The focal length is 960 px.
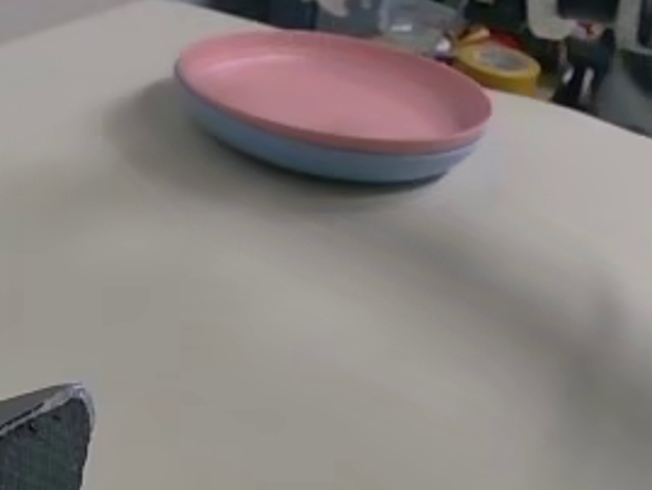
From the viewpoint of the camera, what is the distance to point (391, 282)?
438 mm

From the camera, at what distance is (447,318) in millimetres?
418

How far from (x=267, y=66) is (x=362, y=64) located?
6.6 centimetres

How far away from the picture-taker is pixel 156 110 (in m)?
0.579

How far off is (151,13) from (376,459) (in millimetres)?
541

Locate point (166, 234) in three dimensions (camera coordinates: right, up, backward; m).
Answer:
(-0.073, 0.004, -0.440)

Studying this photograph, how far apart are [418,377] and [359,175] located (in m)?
0.172

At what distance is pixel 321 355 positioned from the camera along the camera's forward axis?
375 millimetres

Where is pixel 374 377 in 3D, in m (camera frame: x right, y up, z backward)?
(0.019, -0.052, -0.369)

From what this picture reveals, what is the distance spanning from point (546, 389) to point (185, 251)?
0.551ft

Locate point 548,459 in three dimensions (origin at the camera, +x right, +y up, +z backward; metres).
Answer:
(0.081, -0.078, -0.340)

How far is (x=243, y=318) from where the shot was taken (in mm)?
388

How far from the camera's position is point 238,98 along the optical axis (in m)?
0.595

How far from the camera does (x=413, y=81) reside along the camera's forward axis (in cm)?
65.5

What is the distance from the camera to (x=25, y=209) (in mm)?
440

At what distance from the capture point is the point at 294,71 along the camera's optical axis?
2.153 ft

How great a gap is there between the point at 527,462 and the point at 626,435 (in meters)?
0.051
